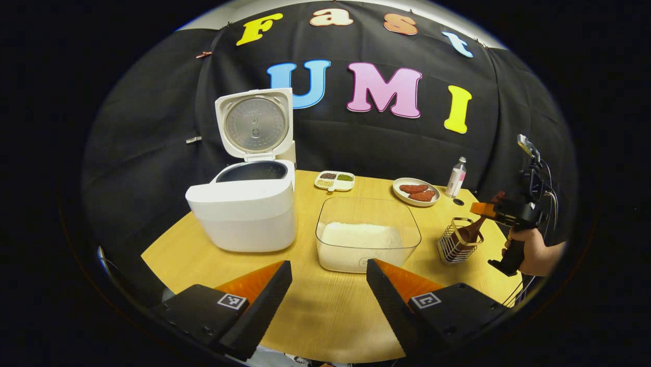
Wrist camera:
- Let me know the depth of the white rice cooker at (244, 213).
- 10.0 inches
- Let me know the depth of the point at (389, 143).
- 28.1 inches
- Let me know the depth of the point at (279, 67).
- 24.3 inches
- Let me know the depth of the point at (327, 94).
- 26.3 inches
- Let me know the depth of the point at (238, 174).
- 18.0 inches
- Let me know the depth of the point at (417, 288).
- 3.1 inches
